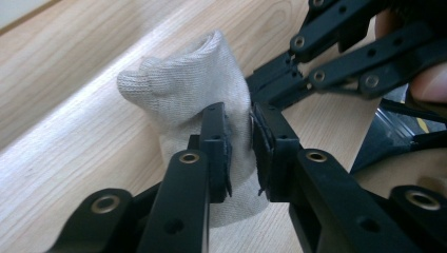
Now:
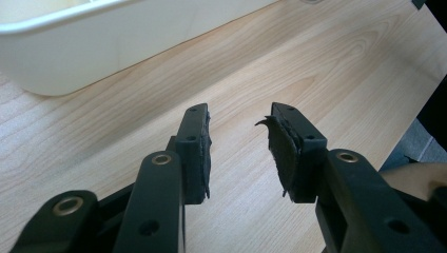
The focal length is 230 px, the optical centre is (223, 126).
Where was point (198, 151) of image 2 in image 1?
on the gripper
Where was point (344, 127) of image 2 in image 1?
hidden
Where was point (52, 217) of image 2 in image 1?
on the gripper
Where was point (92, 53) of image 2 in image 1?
out of view
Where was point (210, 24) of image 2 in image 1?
out of view
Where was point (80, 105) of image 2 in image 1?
out of view
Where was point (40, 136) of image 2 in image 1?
out of view
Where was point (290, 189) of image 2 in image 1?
on the gripper
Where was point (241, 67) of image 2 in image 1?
[37, 124]
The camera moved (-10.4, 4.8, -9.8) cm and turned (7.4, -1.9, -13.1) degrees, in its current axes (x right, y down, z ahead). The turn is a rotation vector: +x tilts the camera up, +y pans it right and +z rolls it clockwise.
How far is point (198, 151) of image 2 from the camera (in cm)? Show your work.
Same point in image 1: it moves with the camera, so can't triangulate
Estimated depth ≈ 7.8 cm
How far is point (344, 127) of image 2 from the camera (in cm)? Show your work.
Same point in image 1: hidden, so can't triangulate
Estimated depth ≈ 24.1 cm
